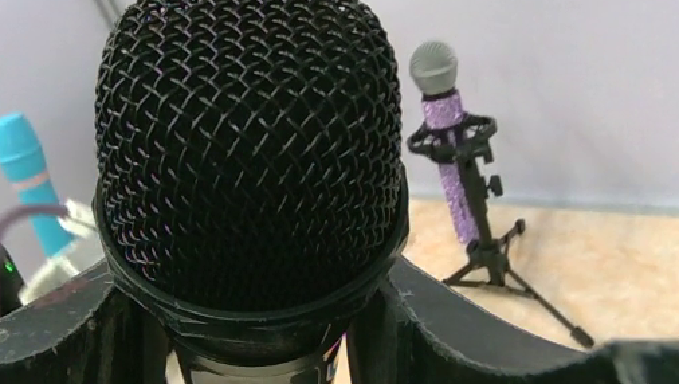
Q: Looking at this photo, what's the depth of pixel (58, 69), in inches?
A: ~35.3 inches
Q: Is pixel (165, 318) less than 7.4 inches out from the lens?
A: yes
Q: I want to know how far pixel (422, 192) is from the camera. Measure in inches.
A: ~34.8 inches
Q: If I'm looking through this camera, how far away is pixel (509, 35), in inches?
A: ~27.0 inches
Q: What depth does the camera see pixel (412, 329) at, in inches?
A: ~3.2 inches
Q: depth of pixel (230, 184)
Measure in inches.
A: ~2.9 inches
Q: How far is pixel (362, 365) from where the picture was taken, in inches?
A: ~4.5 inches
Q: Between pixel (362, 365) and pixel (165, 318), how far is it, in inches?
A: ~1.7 inches
